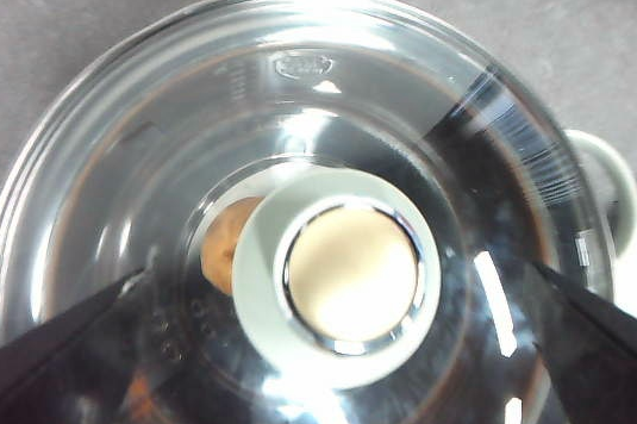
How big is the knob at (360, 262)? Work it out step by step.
True size ≈ 3.9 cm
Edge pixels: (313, 327), (392, 220)
Apparent size = sqrt((392 - 313)^2 + (327 - 220)^2) = 133 px
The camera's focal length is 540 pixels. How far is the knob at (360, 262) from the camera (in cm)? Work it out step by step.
Depth = focal length * true size / apparent size = 540 * 3.9 / 133 = 15.8 cm
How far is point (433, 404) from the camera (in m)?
0.285
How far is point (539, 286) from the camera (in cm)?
11.6
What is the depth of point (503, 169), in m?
0.258
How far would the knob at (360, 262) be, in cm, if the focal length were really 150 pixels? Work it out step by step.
Depth = focal length * true size / apparent size = 150 * 3.9 / 133 = 4.4 cm
